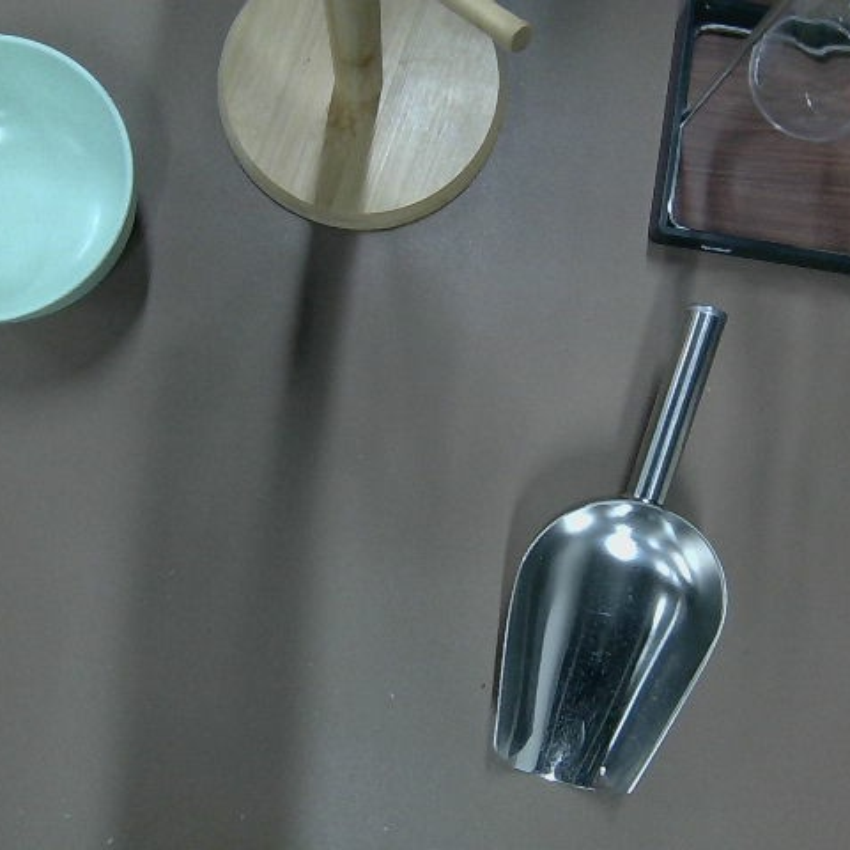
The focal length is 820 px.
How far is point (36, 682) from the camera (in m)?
0.402
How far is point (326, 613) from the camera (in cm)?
40.9
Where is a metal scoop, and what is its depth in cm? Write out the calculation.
Pixel: (618, 601)
Endpoints: (567, 513), (725, 593)
Size in pixels = √((725 - 567)² + (593 - 513)²) = 177 px
Actual size ≈ 8.0 cm
Distance = focal length × actual size / size in pixels = 820 × 8.0 / 177 = 37.1 cm
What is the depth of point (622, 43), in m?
0.440
